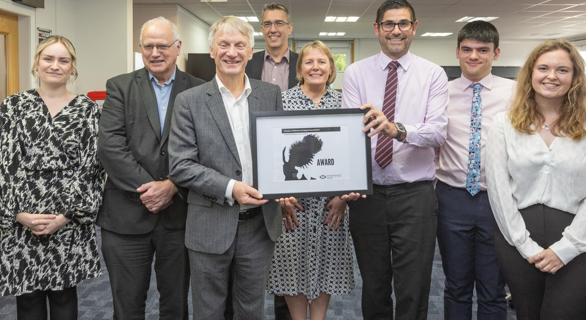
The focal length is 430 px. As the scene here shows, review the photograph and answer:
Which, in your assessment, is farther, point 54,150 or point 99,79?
point 99,79

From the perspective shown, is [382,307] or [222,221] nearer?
[222,221]

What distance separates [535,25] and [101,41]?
10320 millimetres

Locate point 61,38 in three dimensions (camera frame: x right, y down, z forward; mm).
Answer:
(-1044, -549, 1965)

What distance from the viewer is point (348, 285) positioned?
2.30 m

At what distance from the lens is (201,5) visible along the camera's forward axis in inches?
343

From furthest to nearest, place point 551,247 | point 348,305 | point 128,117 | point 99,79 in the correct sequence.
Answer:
point 99,79 → point 348,305 → point 128,117 → point 551,247

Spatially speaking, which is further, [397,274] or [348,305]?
[348,305]

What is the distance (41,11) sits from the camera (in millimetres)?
5041

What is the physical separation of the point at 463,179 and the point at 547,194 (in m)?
0.49

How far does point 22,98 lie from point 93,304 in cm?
162

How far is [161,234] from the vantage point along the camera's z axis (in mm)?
1921

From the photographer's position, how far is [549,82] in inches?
64.9

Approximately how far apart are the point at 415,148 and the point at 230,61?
902 millimetres

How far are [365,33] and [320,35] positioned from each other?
1.47m

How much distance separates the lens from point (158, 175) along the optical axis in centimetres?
186

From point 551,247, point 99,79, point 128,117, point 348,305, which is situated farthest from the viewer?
point 99,79

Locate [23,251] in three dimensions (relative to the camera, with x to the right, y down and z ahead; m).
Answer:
(-1.16, 0.39, 1.87)

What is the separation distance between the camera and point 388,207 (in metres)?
1.93

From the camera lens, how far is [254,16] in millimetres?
9858

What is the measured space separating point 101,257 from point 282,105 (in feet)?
9.31

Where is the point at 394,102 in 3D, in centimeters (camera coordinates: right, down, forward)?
(47, -27, 196)

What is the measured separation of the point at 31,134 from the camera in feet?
6.07
